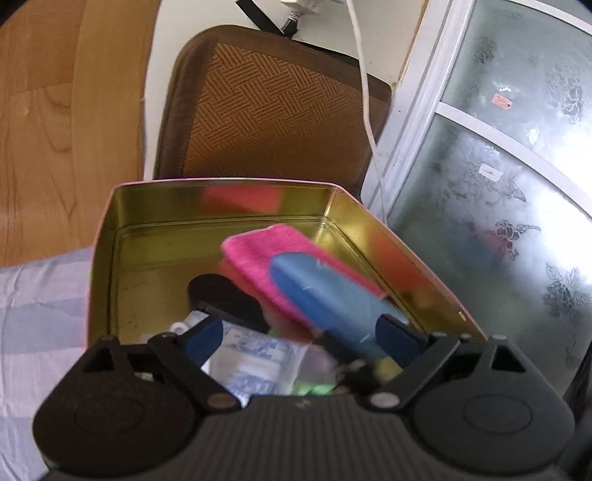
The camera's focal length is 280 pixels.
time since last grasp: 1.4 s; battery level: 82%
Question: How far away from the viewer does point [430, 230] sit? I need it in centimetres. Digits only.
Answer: 44.0

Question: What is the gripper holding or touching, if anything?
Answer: It seems to have a blurry blue-grey object between its fingers, though the blur makes it hard to be sure it is gripped.

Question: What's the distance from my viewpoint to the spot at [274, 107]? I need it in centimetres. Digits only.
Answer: 30.2

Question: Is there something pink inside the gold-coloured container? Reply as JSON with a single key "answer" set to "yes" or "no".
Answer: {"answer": "yes"}

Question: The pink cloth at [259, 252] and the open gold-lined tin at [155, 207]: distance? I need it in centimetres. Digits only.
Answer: 12.6

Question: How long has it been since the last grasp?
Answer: 1.4 s

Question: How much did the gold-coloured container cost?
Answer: The photo can't tell us what the container cost.

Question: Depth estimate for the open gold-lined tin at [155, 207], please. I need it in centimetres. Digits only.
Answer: 26.5

